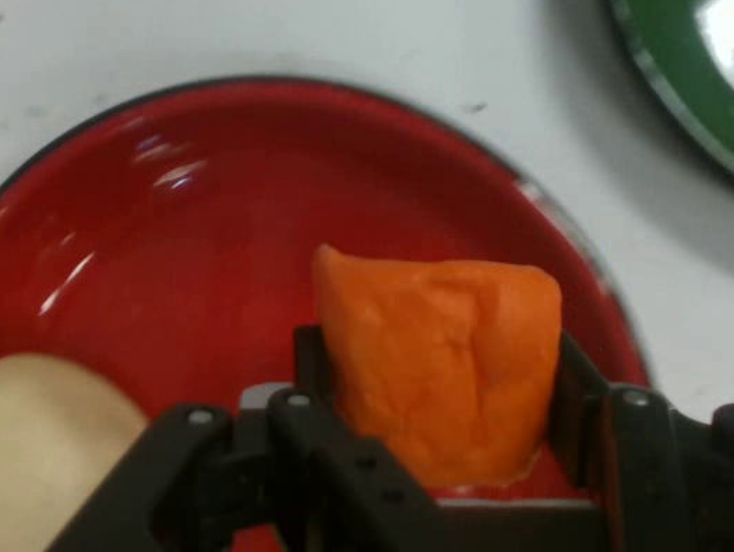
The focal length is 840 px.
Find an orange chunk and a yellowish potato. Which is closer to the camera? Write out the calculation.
Orange chunk: at (443, 362), depth ≈ 15.5 cm
Yellowish potato: at (10, 446), depth ≈ 24.3 cm
Depths: 15.5 < 24.3
Closer: orange chunk
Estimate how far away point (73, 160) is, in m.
0.279
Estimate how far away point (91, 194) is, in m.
0.294
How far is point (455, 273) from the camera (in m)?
0.160
